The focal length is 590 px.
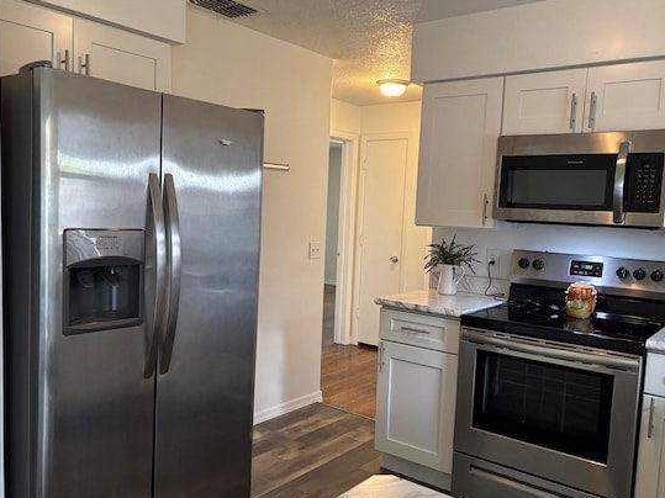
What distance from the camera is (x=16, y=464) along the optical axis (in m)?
1.86

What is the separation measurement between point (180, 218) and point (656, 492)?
210 centimetres

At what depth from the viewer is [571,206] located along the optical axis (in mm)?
2764

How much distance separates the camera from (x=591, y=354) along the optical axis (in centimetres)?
238

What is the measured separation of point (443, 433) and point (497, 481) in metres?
0.33

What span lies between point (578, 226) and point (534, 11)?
108 cm

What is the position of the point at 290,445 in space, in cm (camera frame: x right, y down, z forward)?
(-25, 115, 341)

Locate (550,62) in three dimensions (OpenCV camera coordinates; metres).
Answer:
(1.04, -0.89, 2.84)

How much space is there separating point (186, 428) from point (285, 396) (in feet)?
5.68

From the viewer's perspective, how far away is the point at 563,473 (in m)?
2.49

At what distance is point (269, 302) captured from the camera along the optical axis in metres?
3.71

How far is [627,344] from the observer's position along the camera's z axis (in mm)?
2307

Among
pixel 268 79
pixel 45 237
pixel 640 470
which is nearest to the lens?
pixel 45 237

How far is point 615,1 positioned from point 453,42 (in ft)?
2.55

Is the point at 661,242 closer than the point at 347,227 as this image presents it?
Yes

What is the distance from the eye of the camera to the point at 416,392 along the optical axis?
9.71ft

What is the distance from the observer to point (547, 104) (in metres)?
2.89

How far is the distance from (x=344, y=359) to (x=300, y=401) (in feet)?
4.43

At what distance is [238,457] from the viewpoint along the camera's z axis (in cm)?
243

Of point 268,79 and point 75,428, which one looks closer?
point 75,428

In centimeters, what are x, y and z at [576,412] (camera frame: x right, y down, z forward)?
(103, 69, 248)

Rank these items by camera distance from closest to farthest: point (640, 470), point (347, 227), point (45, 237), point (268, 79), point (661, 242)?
point (45, 237) → point (640, 470) → point (661, 242) → point (268, 79) → point (347, 227)
